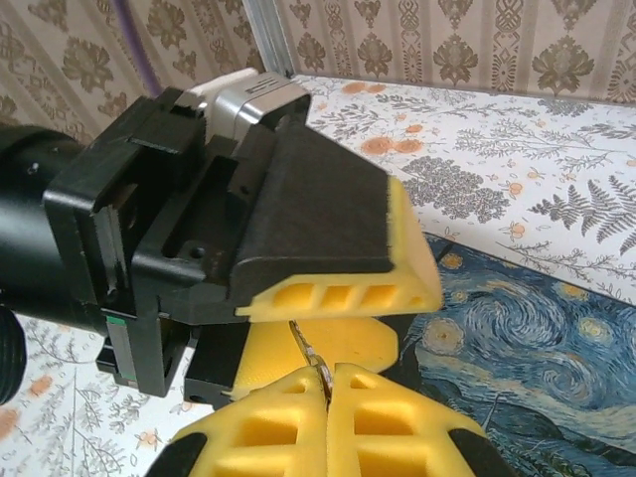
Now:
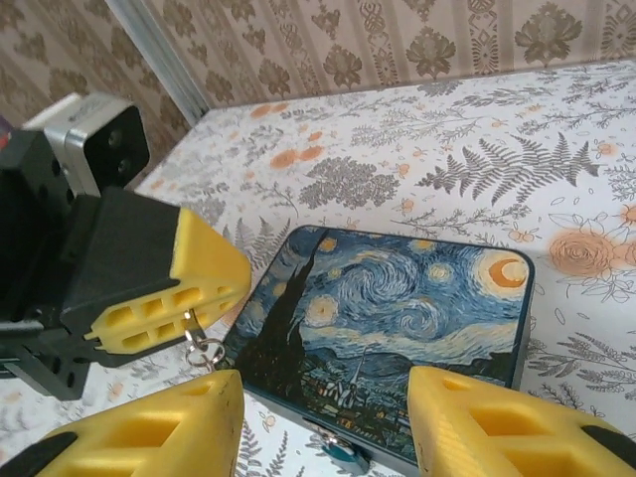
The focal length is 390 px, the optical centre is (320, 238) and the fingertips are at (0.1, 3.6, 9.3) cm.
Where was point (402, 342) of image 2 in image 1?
[546, 400]
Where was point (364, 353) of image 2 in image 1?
[496, 400]
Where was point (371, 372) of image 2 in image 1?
[505, 425]
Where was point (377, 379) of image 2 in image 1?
[512, 436]
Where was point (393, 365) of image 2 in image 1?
[533, 425]
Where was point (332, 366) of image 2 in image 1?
[456, 405]
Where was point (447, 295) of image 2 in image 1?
[604, 360]
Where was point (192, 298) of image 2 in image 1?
[377, 302]
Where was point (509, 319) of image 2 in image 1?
out of view
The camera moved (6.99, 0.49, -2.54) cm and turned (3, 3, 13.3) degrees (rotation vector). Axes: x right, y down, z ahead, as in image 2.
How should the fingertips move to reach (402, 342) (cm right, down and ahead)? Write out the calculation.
In image 1: (546, 400)
Lens distortion: small
Corrected for the turn = (546, 400) rotated by (-3, -3, -13.3) degrees = (556, 365)
Shift in x = 556 - 402 = 154 px
Pixels from centre = 556 - 320 = 236 px
Depth = (focal length * move right - pixels from centre * move ahead) / shift = (390 * 6.99 - 236 * (-2.54)) / 154 = (2726.1 - (-599.44)) / 154 = 3325.54 / 154 = 21.6 cm
Right of the camera = (x - centre x) * depth / focal length = (402 - 320) * 21.6 / 390 = 4.5 cm
Down from the camera = (y - centre y) * depth / focal length = (342 - 238) * 21.6 / 390 = 5.8 cm
Offset = (right, down, depth) - fingertips = (4.5, 5.8, 21.6) - (0.1, 3.6, 9.3) = (4.4, 2.2, 12.3) cm
Would closing now pinch that exact spot? no
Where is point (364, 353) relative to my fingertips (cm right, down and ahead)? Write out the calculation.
In image 1: (496, 400)
Lens distortion: small
Corrected for the turn = (496, 400) rotated by (-3, -3, -13.3) degrees = (510, 377)
Shift in x = 510 - 364 = 146 px
Pixels from centre = 510 - 320 = 190 px
Depth = (focal length * move right - pixels from centre * move ahead) / shift = (390 * 6.99 - 190 * (-2.54)) / 146 = (2726.1 - (-482.6)) / 146 = 3208.7 / 146 = 22.0 cm
Right of the camera = (x - centre x) * depth / focal length = (364 - 320) * 22.0 / 390 = 2.5 cm
Down from the camera = (y - centre y) * depth / focal length = (353 - 238) * 22.0 / 390 = 6.5 cm
Offset = (right, down, depth) - fingertips = (2.5, 6.5, 22.0) - (0.1, 3.6, 9.3) = (2.4, 2.9, 12.7) cm
Would closing now pinch that exact spot? no
